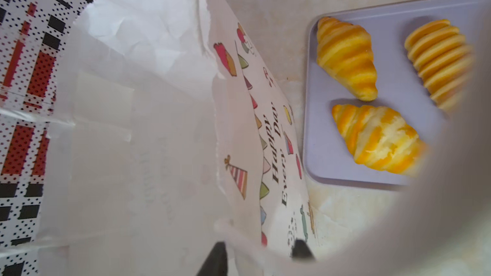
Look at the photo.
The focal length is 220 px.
Q1. From this photo, how wide is the croissant at x=347, y=58? No need to be exact.
A1. 0.08 m

Q2. Please determine how far apart the lavender tray at x=317, y=152 and the croissant at x=347, y=58 are. No need to be exact.
A2. 0.14 m

Q3. How far away from the viewer does the croissant at x=347, y=58 sit? No need to be exact.
A3. 0.32 m

